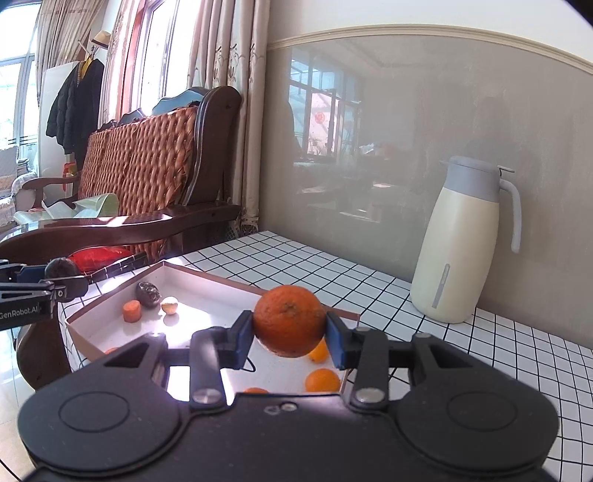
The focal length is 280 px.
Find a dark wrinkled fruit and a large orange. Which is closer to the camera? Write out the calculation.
Dark wrinkled fruit: at (147, 293), depth ≈ 36.9 cm
Large orange: at (289, 315), depth ≈ 11.9 cm
Compare the depths: 11.9 < 36.9
Answer: large orange
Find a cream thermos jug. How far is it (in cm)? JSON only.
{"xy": [460, 238], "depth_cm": 36.4}
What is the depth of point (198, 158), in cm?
66.5
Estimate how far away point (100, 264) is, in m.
0.725
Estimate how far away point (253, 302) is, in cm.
39.6
